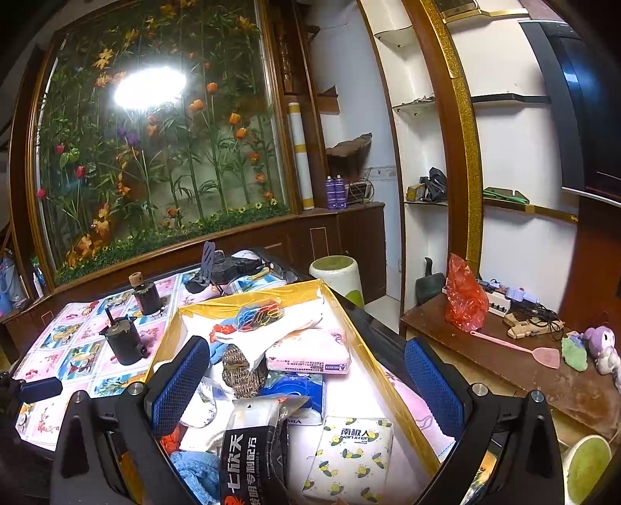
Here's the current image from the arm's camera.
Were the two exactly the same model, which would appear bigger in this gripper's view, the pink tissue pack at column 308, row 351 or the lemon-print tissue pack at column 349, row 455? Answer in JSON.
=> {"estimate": "the lemon-print tissue pack"}
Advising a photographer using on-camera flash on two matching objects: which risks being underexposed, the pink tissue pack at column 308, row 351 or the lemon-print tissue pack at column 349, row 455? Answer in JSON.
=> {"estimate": "the pink tissue pack"}
